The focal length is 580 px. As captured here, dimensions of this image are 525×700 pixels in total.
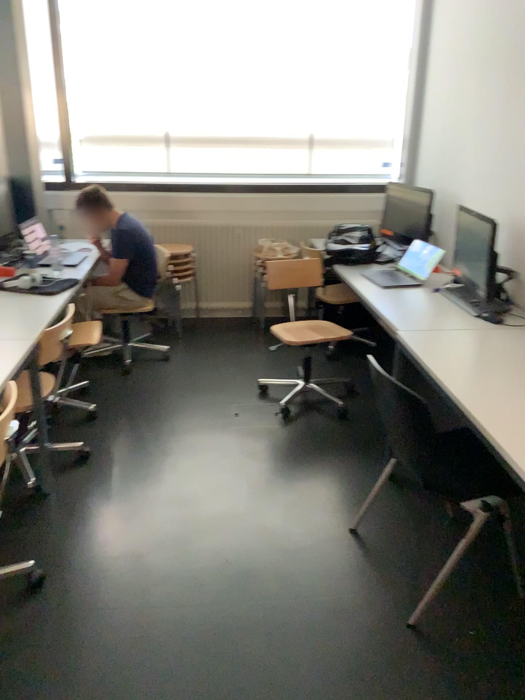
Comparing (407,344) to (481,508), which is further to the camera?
(407,344)

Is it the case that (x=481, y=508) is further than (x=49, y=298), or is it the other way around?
(x=49, y=298)

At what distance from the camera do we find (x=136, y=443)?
120 inches

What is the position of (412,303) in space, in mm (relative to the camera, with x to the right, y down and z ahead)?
(775, -198, 2979)

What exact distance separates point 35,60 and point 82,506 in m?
3.25

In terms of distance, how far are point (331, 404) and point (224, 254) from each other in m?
1.88

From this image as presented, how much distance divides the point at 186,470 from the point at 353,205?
290cm

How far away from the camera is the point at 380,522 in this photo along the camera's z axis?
8.04 feet

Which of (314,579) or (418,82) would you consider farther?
(418,82)

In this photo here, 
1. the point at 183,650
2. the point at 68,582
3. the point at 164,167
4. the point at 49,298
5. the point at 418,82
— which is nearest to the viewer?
the point at 183,650

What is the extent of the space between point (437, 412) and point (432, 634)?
3.79 feet

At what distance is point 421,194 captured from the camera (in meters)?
4.01

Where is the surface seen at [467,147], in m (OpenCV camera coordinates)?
(1.22, -1.16, 3.46)

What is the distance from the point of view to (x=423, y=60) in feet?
13.9

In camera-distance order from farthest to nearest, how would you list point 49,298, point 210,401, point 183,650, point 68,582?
point 210,401 → point 49,298 → point 68,582 → point 183,650

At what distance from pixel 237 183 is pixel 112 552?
326 centimetres

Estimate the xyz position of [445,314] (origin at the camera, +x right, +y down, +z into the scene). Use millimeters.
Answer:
(889, -134, 2809)

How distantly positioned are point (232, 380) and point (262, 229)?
1.54 metres

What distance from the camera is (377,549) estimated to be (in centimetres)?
229

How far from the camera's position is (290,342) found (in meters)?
3.29

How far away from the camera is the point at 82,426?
3148 millimetres

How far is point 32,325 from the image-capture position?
248 cm

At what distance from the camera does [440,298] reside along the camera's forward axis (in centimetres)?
308
